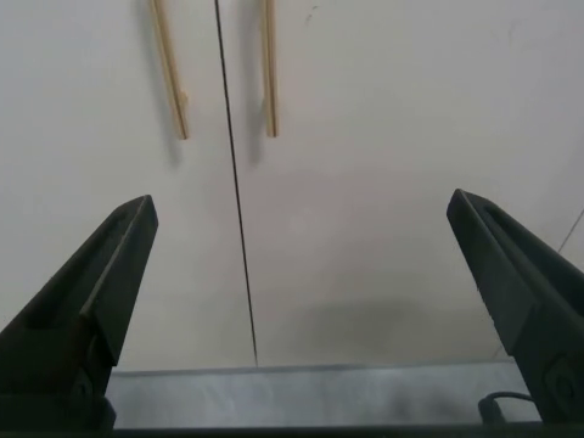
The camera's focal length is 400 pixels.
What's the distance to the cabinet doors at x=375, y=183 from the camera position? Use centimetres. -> 43.2 cm
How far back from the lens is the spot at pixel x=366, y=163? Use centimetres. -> 41.4 cm
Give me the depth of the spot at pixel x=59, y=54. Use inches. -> 12.5 in
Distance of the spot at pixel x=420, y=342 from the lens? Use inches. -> 26.0 in
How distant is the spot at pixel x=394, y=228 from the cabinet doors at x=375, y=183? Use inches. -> 3.0 in
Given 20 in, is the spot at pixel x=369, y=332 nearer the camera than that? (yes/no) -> No
